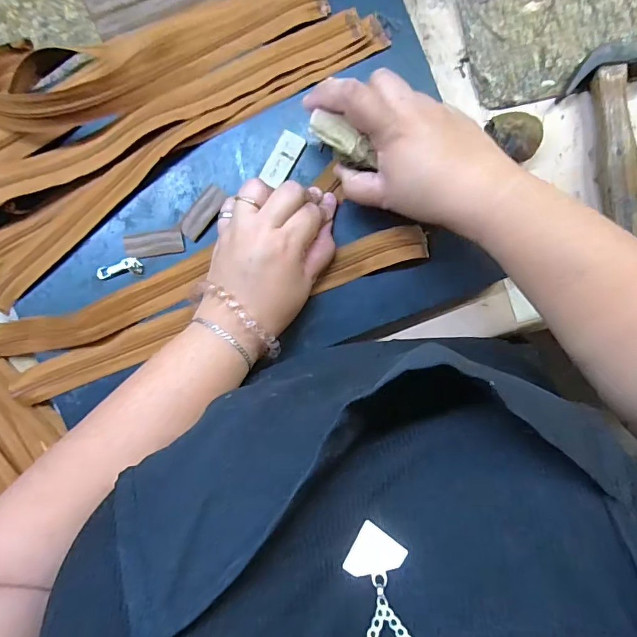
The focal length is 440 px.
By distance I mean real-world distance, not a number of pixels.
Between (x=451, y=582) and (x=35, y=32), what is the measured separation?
1.652 feet

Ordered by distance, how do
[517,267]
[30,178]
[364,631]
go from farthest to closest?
[30,178] > [517,267] > [364,631]

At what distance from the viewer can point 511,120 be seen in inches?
14.45

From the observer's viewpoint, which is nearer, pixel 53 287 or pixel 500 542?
pixel 500 542

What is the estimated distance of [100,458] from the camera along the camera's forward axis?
26.6 cm

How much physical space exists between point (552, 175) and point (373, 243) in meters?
0.180

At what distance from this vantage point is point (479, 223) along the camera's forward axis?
0.298 meters

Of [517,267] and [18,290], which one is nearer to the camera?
[517,267]

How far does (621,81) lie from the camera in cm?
36.8

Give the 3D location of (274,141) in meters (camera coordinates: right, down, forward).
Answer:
(-0.038, -0.152, 0.374)

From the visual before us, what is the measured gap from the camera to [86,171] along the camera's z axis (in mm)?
365

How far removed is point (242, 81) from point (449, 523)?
0.363 m

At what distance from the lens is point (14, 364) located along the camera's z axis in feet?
1.307

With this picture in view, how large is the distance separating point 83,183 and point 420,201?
0.910 ft

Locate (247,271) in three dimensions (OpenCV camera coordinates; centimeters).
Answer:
(-5.1, -3.4, 31.9)

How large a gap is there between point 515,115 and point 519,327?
185 mm

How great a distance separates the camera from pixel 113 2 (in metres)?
0.382

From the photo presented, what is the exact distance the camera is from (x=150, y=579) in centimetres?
16.3

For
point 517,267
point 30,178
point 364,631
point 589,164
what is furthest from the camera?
point 589,164

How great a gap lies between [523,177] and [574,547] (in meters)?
0.224

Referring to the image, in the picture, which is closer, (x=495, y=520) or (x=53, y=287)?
(x=495, y=520)

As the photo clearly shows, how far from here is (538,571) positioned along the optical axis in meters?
0.155

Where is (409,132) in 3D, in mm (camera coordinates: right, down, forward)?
(63, -127, 297)
